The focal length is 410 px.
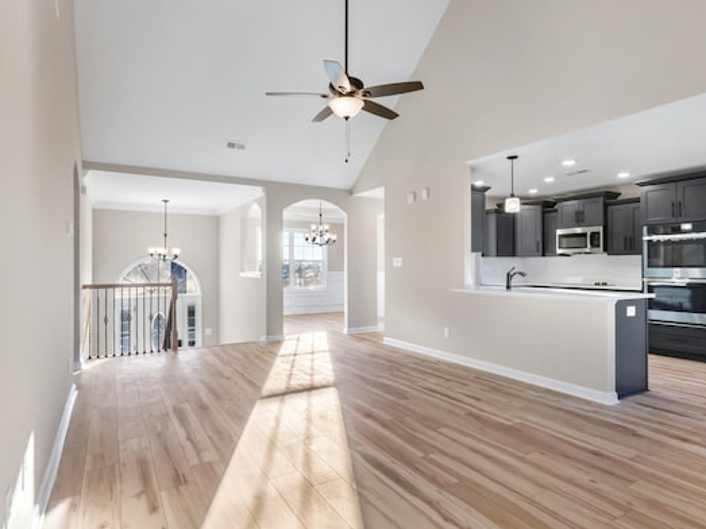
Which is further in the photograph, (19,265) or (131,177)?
(131,177)

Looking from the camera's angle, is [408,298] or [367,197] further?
[367,197]

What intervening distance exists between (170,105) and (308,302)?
7.12 metres

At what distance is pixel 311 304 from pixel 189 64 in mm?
7697

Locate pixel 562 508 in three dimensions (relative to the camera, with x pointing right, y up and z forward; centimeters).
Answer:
(113, -131, 220)

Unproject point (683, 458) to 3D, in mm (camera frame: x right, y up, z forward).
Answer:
(2252, -1317, 2772)

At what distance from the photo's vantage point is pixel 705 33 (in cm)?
306

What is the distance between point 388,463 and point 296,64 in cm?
458

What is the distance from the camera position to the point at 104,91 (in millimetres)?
4754

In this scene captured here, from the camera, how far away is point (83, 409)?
150 inches

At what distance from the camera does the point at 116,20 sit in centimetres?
406

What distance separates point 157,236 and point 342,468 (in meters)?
9.31

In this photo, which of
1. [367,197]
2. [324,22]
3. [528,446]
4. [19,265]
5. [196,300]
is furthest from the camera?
[196,300]

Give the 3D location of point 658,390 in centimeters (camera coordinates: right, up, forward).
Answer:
(320, -132, 427)

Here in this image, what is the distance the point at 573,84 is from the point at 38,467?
5047 millimetres

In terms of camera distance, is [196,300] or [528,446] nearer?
[528,446]

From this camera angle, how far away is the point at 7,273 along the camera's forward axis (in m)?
1.51

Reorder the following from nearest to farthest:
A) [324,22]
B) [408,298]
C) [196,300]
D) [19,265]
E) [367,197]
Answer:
[19,265]
[324,22]
[408,298]
[367,197]
[196,300]

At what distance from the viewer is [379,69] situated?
5594mm

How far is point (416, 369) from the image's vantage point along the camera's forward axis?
5123 millimetres

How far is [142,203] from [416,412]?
8505 mm

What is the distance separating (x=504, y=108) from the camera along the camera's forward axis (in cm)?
464

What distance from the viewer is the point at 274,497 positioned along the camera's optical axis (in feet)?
7.67
